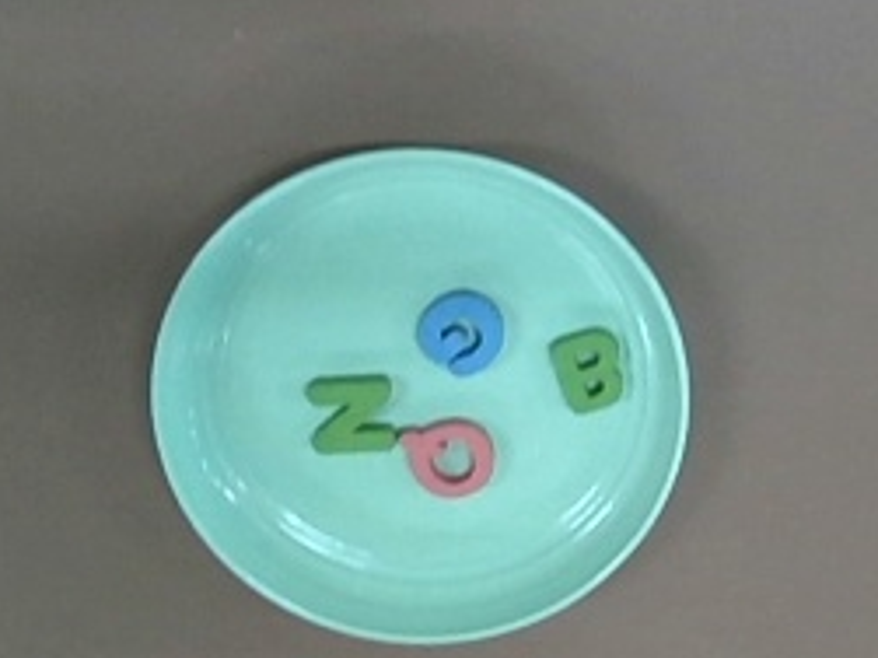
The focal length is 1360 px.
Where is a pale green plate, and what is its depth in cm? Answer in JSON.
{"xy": [404, 288], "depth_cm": 51.1}
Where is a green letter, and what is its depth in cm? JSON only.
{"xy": [351, 393], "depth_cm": 51.7}
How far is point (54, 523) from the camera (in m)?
0.535
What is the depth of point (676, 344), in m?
0.502
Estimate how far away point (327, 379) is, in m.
0.517
